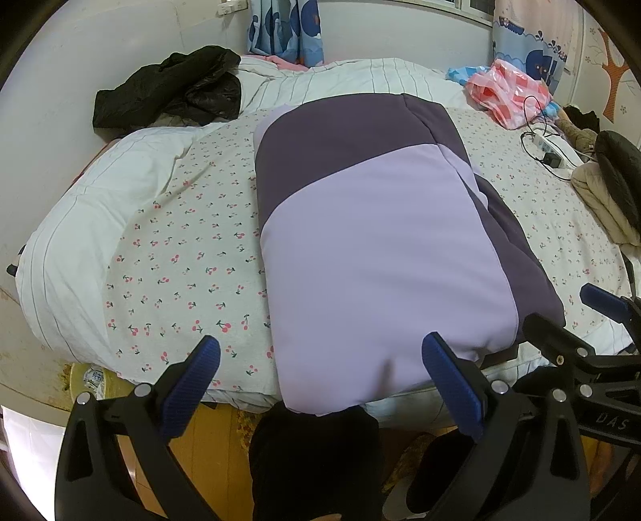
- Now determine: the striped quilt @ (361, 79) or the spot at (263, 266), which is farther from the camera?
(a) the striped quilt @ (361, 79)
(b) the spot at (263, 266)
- a
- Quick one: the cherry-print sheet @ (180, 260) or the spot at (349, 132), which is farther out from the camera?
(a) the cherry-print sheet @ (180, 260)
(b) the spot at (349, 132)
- a
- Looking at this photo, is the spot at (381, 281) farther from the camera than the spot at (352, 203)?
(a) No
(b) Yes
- a
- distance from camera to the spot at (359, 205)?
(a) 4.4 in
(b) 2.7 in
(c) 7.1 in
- c
